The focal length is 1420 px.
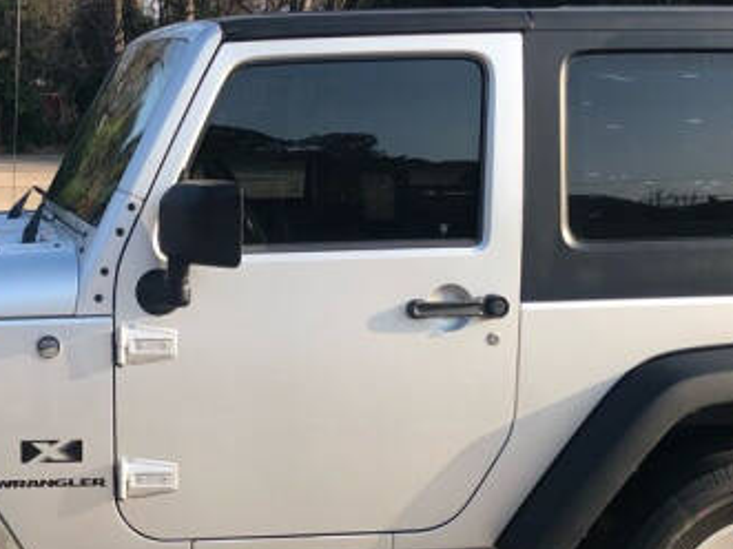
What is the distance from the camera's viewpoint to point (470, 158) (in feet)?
12.3

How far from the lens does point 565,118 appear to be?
3.83 metres

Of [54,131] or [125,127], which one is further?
[54,131]

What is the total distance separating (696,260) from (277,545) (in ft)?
4.35

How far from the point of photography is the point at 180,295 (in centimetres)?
347

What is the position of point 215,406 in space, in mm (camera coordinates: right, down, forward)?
(-379, 332, 3571)

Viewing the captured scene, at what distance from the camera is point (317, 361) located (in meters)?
3.63

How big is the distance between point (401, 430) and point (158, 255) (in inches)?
30.9

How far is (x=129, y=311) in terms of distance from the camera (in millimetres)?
3497

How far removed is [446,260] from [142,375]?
831 mm

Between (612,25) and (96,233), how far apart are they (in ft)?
4.76

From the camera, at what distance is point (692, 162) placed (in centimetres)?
393

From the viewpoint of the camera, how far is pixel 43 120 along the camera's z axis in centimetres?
4244

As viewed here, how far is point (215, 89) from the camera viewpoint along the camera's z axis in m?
3.61

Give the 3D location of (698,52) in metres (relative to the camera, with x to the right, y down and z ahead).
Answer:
(0.86, -0.58, 3.95)

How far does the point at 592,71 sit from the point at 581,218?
384mm

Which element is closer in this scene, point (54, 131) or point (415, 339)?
point (415, 339)

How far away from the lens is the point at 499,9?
3842 millimetres

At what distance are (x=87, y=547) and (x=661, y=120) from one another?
1.87 m

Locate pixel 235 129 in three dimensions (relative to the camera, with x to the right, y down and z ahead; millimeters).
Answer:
(-332, -366, 3629)

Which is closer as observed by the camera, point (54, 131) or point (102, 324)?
point (102, 324)
